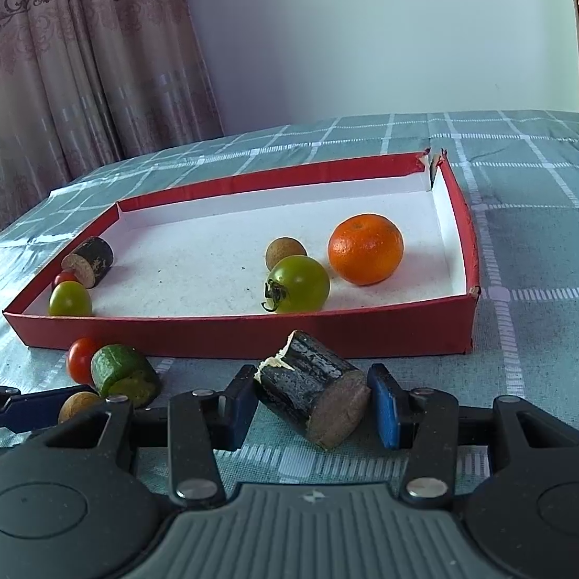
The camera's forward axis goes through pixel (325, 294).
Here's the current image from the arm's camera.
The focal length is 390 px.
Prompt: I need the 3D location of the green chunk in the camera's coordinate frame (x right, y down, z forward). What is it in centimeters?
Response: (-9.4, 4.3, 17.1)

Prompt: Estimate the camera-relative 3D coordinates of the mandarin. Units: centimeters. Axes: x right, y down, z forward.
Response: (2.9, -2.0, 21.7)

